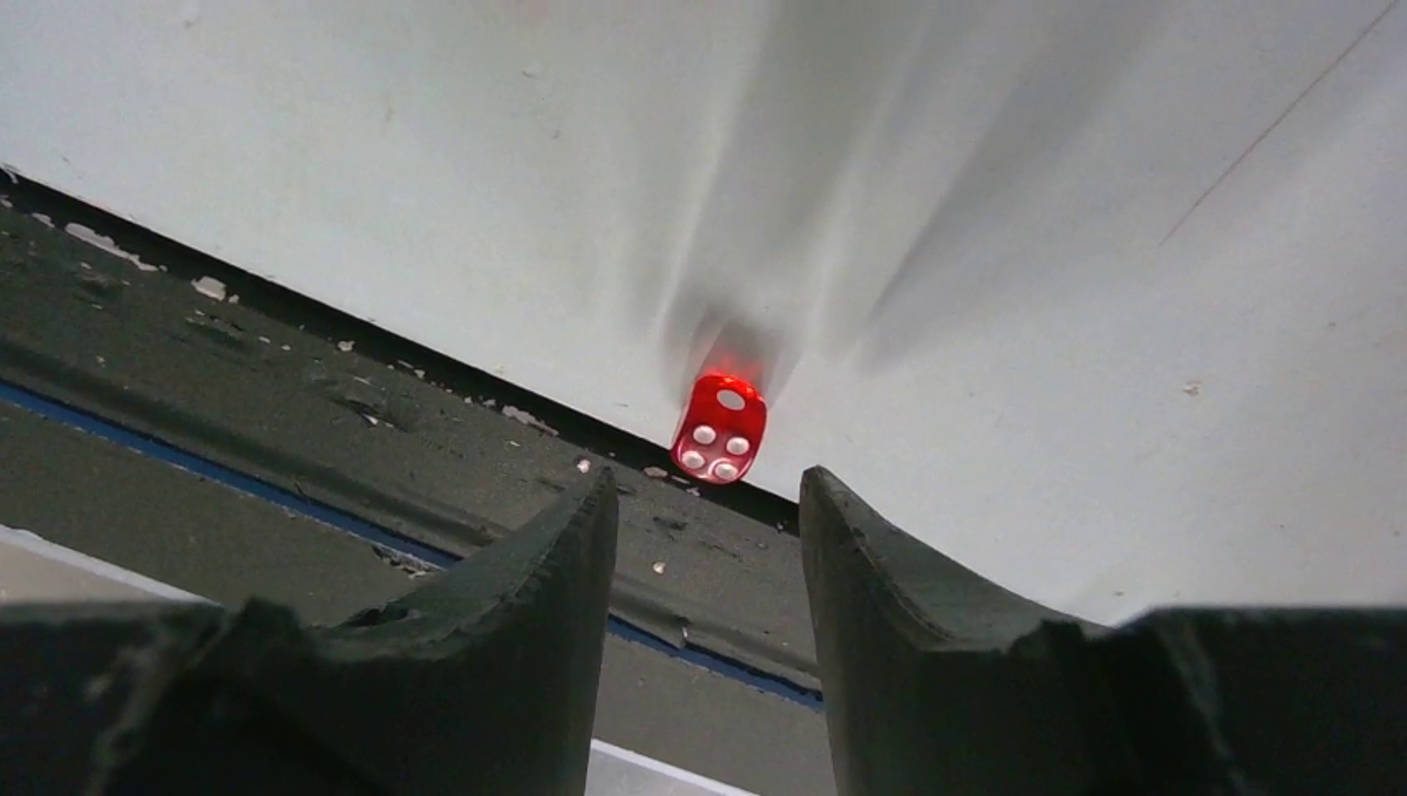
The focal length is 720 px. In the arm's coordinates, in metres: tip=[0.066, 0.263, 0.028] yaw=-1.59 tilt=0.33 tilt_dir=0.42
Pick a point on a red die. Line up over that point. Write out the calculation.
Red die: pixel (715, 446)
Where the gripper would land: (712, 456)
Offset right in the picture: about 0.001 m
Offset up in the picture: about 0.002 m
Picture right, in the arm's axes = (cos(yaw), sin(yaw)) = (cos(-1.59), sin(-1.59)) = (-0.019, -1.000)
Picture up, in the arm's axes = (-sin(yaw), cos(yaw)) = (1.000, -0.019)
Move = offset right * picture right + offset up * picture up = 0.001 * (-0.019, -1.000) + 0.002 * (1.000, -0.019) = (0.002, -0.001) m
Target = tip + move = (0.066, 0.263) + (0.002, -0.001) = (0.068, 0.262) m
Length of the move = sqrt(0.002^2 + (-0.001)^2) = 0.002 m
Already lined up (within 0.02 m)? 0.002 < 0.02, so yes
